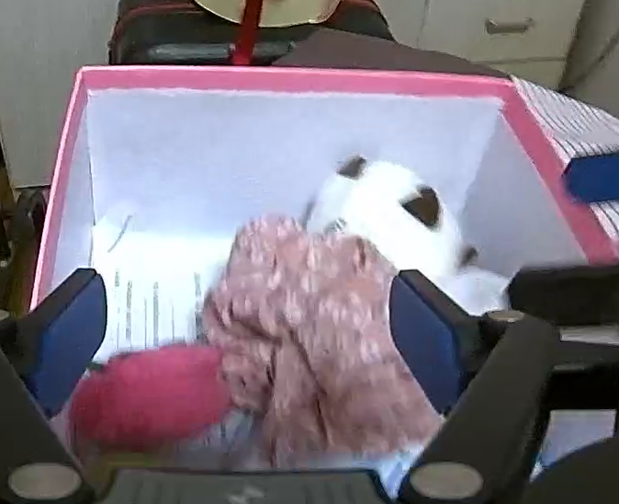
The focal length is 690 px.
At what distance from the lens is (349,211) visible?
0.974ft

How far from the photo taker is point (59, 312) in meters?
0.121

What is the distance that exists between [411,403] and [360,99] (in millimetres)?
138

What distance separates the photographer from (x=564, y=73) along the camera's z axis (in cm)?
125.5

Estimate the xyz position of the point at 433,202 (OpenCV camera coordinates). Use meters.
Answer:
(0.055, -0.021, 0.303)

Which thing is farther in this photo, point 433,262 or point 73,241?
point 433,262

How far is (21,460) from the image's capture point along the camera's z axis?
6.5 cm

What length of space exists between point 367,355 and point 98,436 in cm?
10.4

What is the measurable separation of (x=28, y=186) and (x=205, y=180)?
86.3 cm

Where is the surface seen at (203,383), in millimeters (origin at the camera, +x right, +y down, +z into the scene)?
(-38, 50, 250)

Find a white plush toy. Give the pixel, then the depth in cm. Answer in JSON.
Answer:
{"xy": [404, 212], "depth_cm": 29.6}

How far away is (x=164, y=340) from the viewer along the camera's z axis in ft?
1.021

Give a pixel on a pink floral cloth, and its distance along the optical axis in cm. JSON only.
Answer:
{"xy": [317, 337], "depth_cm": 24.7}

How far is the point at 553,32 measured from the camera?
115.7 centimetres

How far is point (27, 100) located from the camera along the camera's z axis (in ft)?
3.142

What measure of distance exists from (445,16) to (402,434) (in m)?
0.954

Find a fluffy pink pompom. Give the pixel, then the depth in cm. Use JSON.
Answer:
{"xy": [147, 395], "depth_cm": 24.5}

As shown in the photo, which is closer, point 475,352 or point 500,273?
point 475,352

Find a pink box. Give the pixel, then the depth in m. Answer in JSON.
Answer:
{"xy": [289, 82], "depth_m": 0.292}

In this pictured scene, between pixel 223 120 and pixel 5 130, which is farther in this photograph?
pixel 5 130

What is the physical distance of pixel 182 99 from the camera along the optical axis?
289mm

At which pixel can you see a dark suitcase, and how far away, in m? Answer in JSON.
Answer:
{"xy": [161, 28], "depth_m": 0.757}
